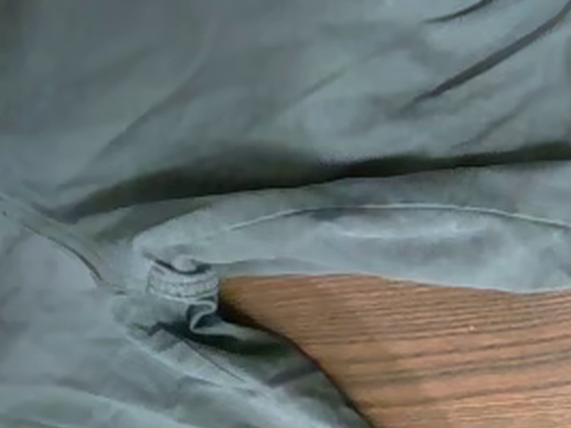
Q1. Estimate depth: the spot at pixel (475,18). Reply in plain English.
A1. 0.261 meters from the camera.

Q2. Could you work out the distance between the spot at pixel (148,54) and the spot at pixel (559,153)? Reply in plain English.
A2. ~0.182 meters

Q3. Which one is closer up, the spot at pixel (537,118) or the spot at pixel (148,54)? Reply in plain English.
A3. The spot at pixel (537,118), by the look of it.

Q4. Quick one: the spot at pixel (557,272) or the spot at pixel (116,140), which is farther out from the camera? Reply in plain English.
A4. The more distant is the spot at pixel (116,140).

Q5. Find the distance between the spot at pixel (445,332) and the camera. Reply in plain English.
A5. Roughly 0.282 meters.

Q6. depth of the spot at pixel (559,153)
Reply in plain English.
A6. Its depth is about 0.252 meters.

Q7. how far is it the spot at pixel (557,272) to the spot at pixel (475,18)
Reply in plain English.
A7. The distance is about 0.103 meters.

